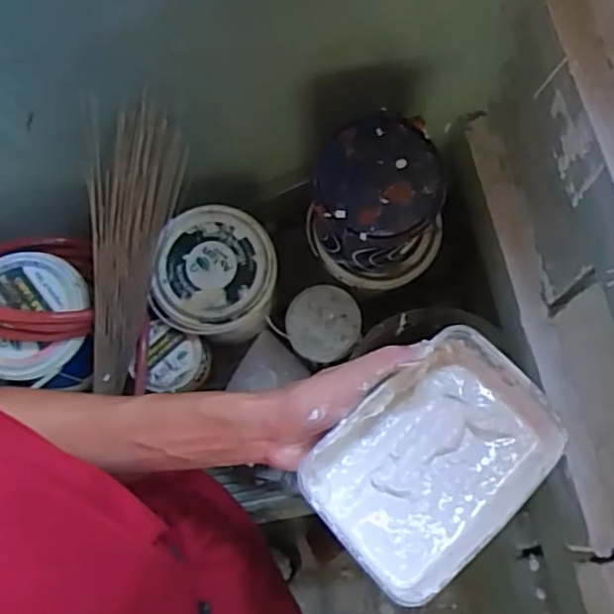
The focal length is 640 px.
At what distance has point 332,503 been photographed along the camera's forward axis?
43.3 centimetres

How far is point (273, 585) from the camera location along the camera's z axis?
566mm

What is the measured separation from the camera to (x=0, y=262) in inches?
34.41

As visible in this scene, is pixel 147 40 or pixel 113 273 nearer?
pixel 147 40

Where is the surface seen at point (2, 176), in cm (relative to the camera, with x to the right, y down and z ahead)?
(-39.5, -16.9, 82.6)

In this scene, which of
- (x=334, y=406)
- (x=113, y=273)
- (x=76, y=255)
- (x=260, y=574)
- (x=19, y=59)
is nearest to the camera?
(x=334, y=406)

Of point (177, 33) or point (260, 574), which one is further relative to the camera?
point (177, 33)

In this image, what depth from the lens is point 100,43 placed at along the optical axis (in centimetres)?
63.0

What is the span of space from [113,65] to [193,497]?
440 mm

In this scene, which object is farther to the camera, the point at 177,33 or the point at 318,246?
the point at 318,246

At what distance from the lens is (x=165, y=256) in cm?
88.4

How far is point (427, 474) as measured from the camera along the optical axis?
1.465 feet

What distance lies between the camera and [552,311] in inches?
30.90

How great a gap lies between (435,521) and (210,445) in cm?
16.0

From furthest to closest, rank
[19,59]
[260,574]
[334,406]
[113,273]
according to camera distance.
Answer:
[113,273]
[19,59]
[260,574]
[334,406]

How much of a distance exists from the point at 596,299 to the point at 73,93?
632 millimetres

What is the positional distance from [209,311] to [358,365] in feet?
1.579

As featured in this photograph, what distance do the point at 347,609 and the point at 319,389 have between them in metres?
1.174

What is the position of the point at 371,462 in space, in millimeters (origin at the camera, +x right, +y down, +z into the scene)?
(46, 110, 449)

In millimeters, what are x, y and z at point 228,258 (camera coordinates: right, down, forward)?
(-109, -67, 885)

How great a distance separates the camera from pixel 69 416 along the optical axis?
1.463 feet

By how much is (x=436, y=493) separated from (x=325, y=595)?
1.119 metres

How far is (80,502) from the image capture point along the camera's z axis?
359 millimetres
